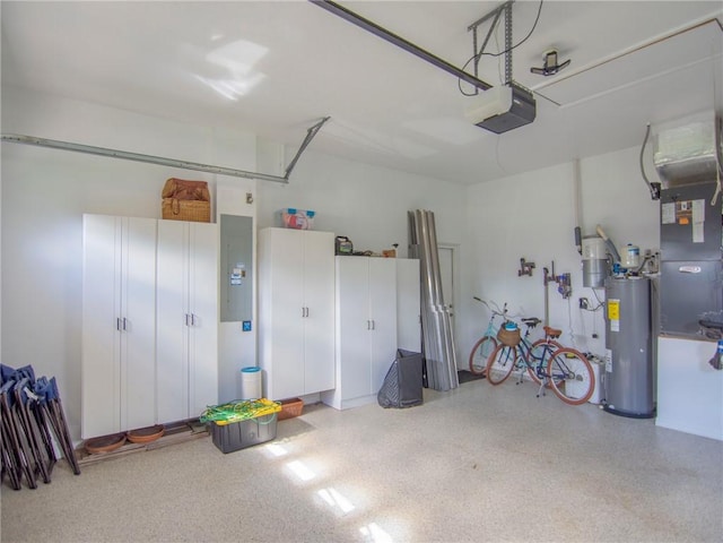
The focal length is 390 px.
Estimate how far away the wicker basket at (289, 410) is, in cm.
430.9
